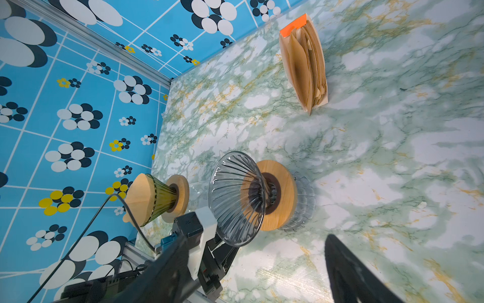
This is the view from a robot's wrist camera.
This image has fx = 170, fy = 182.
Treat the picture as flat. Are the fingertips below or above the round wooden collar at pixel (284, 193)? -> below
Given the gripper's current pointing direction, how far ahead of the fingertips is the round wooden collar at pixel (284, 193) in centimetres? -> 12.7
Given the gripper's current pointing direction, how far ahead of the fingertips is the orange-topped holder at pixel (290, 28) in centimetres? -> 31.0
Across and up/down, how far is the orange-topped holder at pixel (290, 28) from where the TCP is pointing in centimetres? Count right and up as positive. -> 6.7, 13.1
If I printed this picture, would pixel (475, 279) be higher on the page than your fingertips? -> no
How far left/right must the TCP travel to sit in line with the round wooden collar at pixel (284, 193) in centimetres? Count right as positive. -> 4.3
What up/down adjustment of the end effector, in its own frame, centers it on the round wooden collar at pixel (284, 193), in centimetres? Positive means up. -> -7.8
